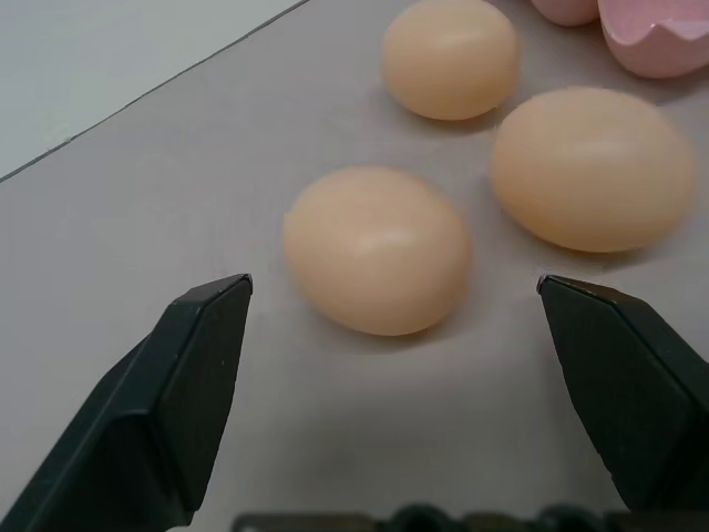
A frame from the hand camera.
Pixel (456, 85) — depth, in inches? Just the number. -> 5.2
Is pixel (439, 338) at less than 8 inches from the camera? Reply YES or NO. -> YES
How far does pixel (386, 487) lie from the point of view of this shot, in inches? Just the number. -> 3.6
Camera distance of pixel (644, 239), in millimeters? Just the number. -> 100
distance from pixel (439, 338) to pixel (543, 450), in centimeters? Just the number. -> 3.3
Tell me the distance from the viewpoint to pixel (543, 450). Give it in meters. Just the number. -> 0.089
